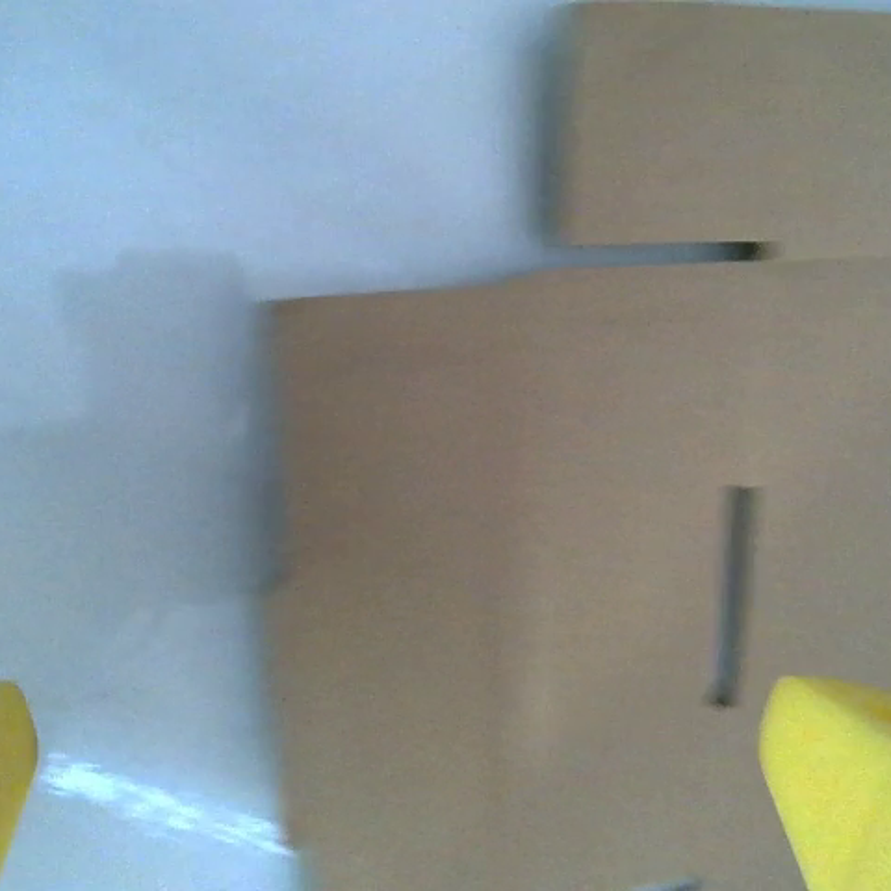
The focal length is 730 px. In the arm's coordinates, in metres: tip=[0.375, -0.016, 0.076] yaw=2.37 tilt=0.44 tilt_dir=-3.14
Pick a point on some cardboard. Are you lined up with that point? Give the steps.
Cardboard: pixel (531, 559)
Spot straight below the gripper: (302, 579)
Offset right in the image ≈ 0.051 m
Offset up in the image ≈ -0.001 m
Image right, in the arm's axes = (cos(yaw), sin(yaw)) = (cos(2.37), sin(2.37)) = (-0.717, 0.697)
Image up, in the arm's axes = (-sin(yaw), cos(yaw)) = (-0.697, -0.717)
Move = offset right * image right + offset up * image up = 0.051 * (-0.717, 0.697) + (-0.001) * (-0.697, -0.717) = (-0.036, 0.036) m
New position = tip + move = (0.375, -0.016) + (-0.036, 0.036) = (0.339, 0.020) m
Length of the move = sqrt((-0.036)^2 + 0.036^2) = 0.051 m
Lined up (within 0.02 m)? 0.051 >= 0.02, so no
